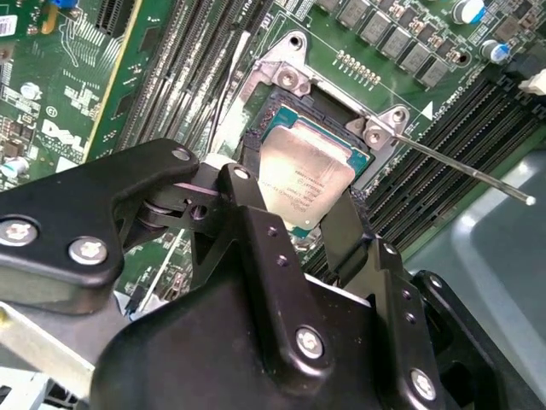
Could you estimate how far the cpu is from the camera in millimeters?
about 147 mm
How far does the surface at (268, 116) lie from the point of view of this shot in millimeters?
about 151 mm
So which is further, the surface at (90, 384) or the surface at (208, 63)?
the surface at (208, 63)
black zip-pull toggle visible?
no
